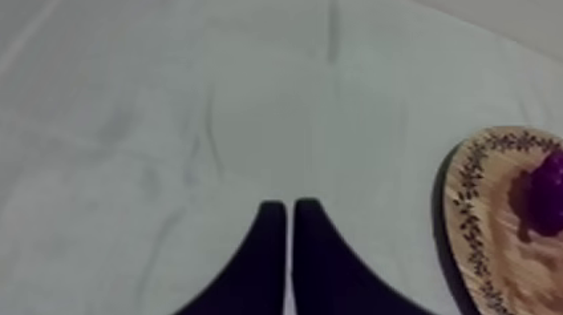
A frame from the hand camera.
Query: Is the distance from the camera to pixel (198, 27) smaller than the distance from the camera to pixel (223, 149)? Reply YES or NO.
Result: NO
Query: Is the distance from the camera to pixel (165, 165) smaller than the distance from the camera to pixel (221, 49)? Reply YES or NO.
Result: YES
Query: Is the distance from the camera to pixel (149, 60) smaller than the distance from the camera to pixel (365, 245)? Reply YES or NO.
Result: NO
